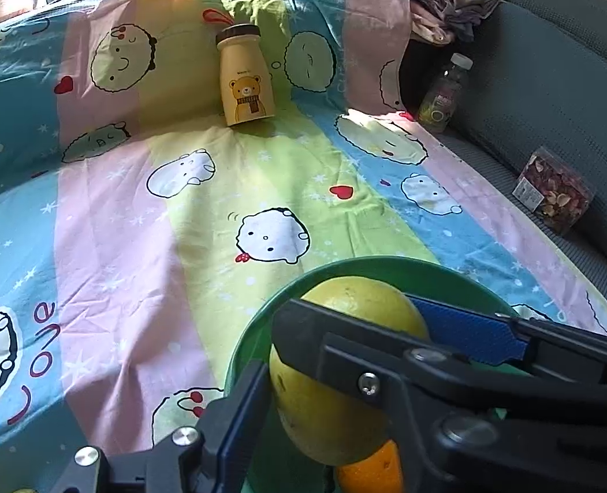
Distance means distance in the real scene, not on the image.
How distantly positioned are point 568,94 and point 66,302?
78.0cm

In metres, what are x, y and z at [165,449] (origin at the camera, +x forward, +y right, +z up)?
(0.068, -0.034, -0.045)

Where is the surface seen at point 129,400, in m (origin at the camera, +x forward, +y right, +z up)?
(0.188, -0.113, -0.092)

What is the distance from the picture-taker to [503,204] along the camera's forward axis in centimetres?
48.5

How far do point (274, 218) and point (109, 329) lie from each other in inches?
7.10

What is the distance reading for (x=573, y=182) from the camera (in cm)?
42.8

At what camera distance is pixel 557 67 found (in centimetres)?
48.9

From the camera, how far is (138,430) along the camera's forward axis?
0.183m

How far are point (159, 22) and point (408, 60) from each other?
0.467 metres

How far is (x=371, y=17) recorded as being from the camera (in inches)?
20.27

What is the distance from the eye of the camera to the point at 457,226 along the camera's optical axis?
40.5cm

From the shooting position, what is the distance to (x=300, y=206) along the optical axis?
36.2cm

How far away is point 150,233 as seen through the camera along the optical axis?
30.3 centimetres

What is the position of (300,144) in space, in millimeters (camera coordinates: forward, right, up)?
(450, -7, 133)

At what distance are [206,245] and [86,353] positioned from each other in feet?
0.465

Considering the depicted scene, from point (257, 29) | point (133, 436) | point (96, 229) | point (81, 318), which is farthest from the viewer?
point (257, 29)

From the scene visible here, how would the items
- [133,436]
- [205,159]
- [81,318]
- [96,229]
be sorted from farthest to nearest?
[205,159]
[96,229]
[81,318]
[133,436]

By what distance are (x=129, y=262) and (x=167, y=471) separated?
9.89 inches

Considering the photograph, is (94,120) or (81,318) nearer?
(81,318)

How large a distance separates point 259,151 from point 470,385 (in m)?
0.407

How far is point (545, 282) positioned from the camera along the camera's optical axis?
14.55 inches

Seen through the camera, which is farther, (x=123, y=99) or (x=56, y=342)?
(x=123, y=99)

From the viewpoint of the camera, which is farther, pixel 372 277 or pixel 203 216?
pixel 203 216
